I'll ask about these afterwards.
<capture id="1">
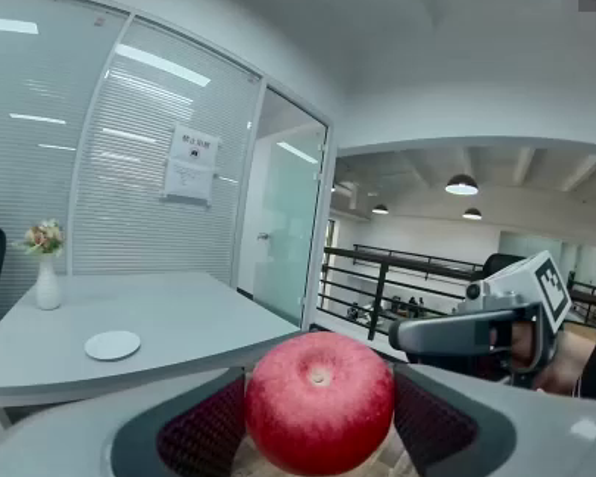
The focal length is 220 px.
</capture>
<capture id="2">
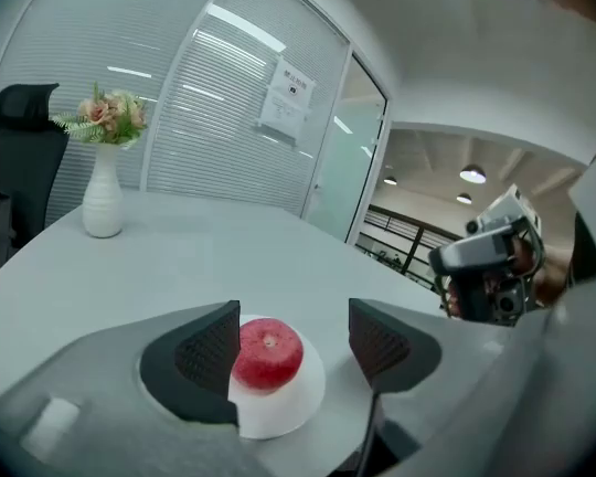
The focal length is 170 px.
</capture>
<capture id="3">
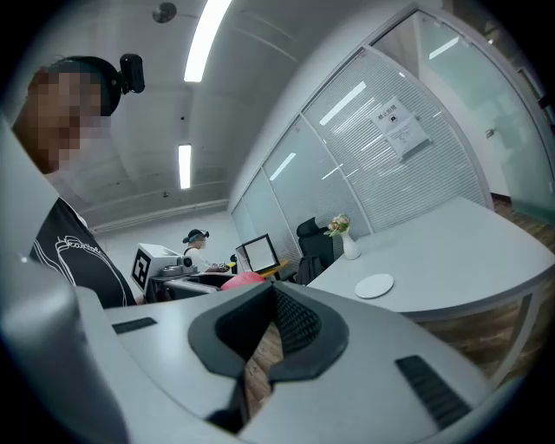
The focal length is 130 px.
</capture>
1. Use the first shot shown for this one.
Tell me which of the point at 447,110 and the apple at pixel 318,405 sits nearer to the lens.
The apple at pixel 318,405
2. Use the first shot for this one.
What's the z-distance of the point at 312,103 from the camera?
7.1 feet
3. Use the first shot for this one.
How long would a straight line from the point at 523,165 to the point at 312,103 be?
13.2 feet
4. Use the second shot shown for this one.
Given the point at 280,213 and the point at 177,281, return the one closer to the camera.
The point at 177,281
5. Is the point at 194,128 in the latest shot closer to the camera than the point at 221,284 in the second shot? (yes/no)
No
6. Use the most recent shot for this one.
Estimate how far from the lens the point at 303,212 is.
6.0 feet
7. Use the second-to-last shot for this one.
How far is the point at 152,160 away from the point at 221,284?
2.6 feet
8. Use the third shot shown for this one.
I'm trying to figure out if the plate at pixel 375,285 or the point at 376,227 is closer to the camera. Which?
The plate at pixel 375,285
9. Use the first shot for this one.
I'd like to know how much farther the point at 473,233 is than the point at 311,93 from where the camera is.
6.8 feet
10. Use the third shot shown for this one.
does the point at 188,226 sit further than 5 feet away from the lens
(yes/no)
Yes
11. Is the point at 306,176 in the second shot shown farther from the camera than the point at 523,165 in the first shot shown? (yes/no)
No
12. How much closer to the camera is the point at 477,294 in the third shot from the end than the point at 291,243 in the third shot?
6.4 feet
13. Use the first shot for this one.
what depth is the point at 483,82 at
4.5 feet
